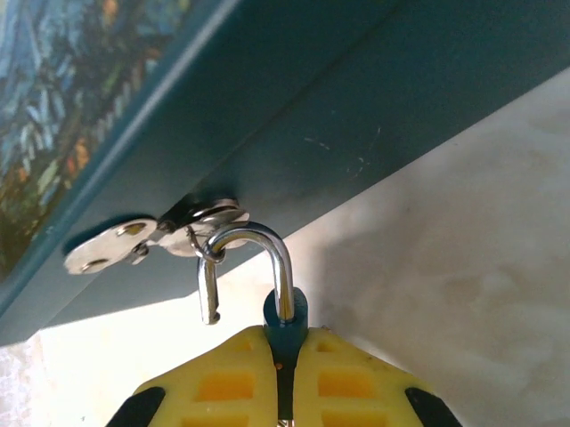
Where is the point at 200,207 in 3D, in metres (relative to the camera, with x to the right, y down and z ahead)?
(-0.018, -0.002, 0.073)

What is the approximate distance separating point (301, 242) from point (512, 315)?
61mm

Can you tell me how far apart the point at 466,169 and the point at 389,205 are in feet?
0.07

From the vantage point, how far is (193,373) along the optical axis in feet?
0.23

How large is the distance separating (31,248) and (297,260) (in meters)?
0.07

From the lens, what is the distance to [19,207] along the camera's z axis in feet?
0.21

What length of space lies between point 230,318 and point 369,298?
0.06 meters

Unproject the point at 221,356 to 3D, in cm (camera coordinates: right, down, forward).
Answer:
(-1.4, 3.0, 7.6)

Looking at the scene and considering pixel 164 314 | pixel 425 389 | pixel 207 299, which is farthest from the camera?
pixel 164 314

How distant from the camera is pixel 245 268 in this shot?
0.13 m

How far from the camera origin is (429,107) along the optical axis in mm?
68

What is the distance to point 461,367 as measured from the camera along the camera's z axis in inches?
3.36

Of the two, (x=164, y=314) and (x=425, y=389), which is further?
(x=164, y=314)

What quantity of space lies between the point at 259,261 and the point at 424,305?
0.06m

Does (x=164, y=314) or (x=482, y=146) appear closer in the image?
(x=482, y=146)

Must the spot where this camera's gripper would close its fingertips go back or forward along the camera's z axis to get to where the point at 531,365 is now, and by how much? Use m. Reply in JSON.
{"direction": "back", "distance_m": 0.017}

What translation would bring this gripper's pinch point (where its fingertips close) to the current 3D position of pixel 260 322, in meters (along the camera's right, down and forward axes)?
(-0.010, 0.003, 0.034)

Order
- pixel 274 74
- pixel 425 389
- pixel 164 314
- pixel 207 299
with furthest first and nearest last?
1. pixel 164 314
2. pixel 207 299
3. pixel 425 389
4. pixel 274 74

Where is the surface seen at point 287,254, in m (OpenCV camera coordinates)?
(0.000, 0.009, 0.080)

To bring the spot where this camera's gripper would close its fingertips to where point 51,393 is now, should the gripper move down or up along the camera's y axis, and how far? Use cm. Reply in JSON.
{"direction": "down", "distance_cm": 10.1}

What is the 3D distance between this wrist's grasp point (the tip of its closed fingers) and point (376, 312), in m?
0.03

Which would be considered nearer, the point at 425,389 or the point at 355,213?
the point at 425,389

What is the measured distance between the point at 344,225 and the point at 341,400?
0.179 ft

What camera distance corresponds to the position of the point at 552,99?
74 millimetres

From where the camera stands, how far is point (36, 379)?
11.41 inches

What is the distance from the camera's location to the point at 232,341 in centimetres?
8.4

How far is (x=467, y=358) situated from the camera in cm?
8.5
